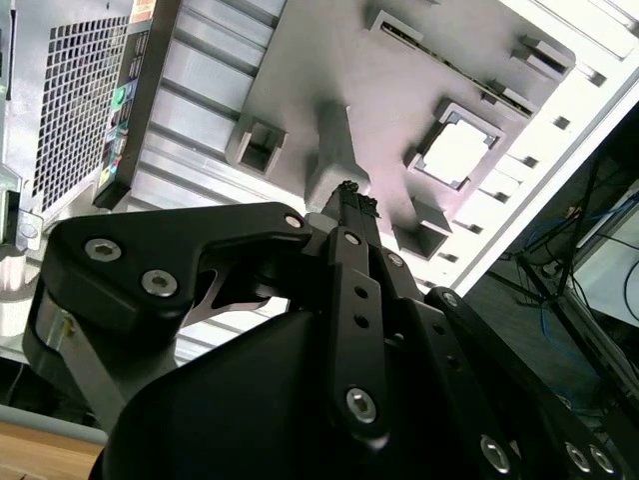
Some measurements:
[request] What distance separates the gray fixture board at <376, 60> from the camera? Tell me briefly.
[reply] That's 30.5 cm.
